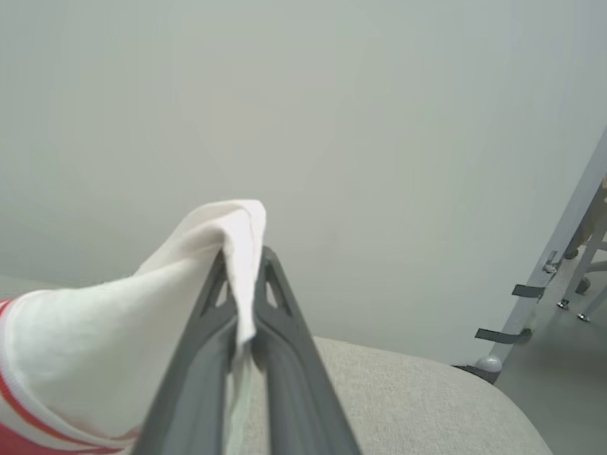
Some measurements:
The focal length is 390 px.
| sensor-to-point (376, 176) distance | 59.7 cm. |
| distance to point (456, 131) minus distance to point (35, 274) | -11.3 cm. |
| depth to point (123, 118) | 56.0 cm. |
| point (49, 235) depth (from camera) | 64.8 cm. |
